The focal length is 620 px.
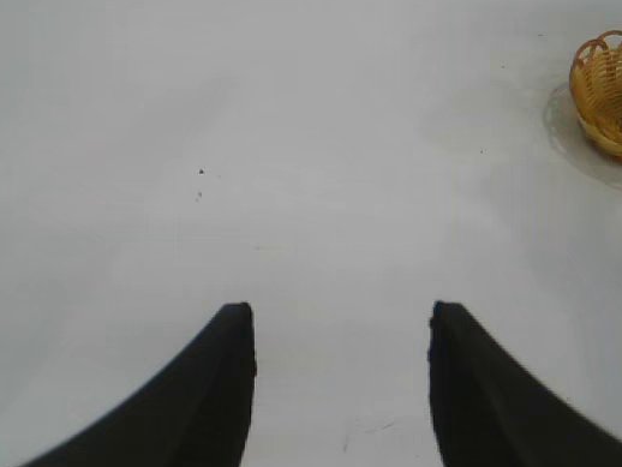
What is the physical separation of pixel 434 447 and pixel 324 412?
0.186ft

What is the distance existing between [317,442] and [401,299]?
3.61 inches

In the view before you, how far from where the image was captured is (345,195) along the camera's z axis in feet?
1.303

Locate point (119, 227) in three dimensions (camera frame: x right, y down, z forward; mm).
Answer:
(-116, -4, 385)

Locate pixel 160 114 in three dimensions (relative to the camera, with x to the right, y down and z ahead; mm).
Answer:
(-105, -83, 437)

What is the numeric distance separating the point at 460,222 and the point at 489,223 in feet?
0.059

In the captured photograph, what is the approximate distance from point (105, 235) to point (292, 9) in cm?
24.6

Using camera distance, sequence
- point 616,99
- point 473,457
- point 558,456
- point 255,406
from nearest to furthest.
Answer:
point 558,456 → point 473,457 → point 255,406 → point 616,99

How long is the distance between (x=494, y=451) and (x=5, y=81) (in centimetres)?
46.9

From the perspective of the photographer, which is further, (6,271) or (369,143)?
(369,143)

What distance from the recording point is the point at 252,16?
0.498 metres

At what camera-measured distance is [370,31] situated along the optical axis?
488 millimetres

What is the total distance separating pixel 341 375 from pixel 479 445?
247 mm

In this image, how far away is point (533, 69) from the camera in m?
0.463

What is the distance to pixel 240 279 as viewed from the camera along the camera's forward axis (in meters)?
0.365

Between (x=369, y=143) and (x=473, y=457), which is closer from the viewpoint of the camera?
(x=473, y=457)

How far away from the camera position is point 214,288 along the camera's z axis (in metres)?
0.361

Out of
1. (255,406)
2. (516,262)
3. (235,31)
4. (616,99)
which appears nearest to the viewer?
(255,406)

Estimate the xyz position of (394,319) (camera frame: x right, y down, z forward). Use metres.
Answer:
(0.047, 0.048, 0.348)

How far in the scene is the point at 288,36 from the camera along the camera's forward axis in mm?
485

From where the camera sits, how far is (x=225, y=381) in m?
0.097

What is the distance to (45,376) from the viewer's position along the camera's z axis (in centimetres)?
33.4

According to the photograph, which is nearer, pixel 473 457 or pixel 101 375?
pixel 473 457
